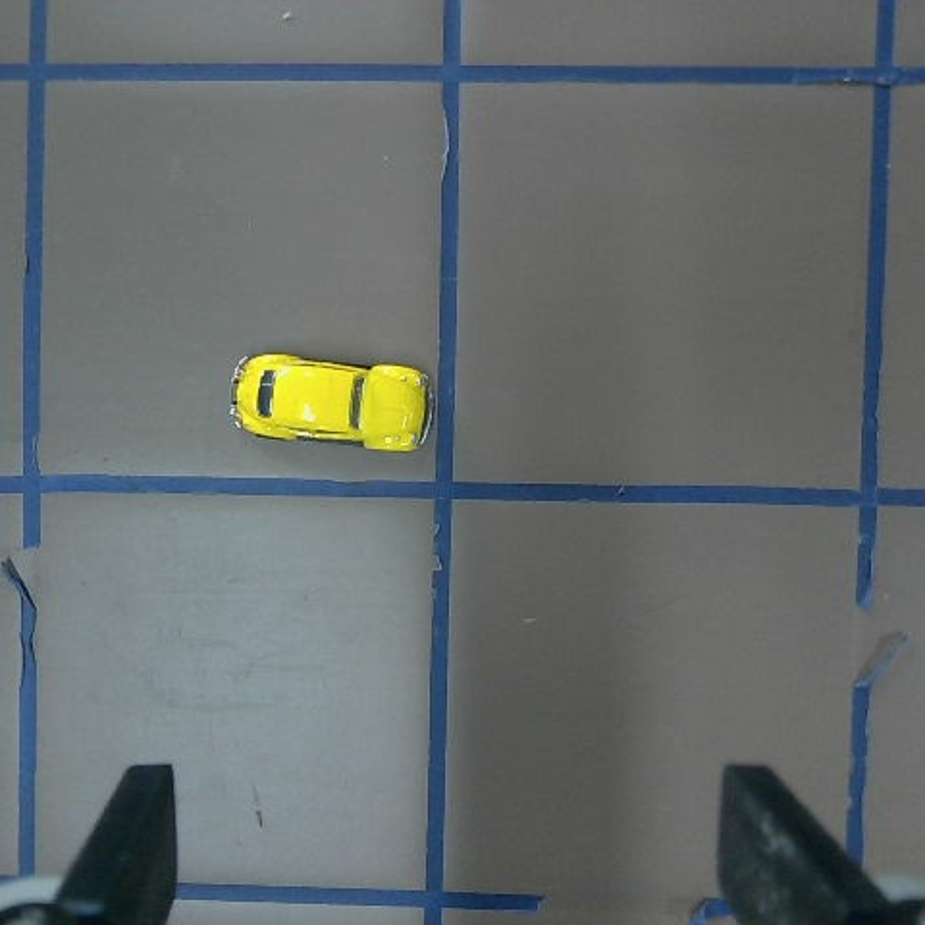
Operator check: the yellow beetle car left or right of TCP?
Left.
What is the projected distance from the fingertips to the yellow beetle car along the approach direction? Answer in cm. No need to be exact.
~34 cm.
by how far is the yellow beetle car above or below the gripper axis in the wrist cam image
Answer in cm. No need to be exact.
Up by 6 cm.
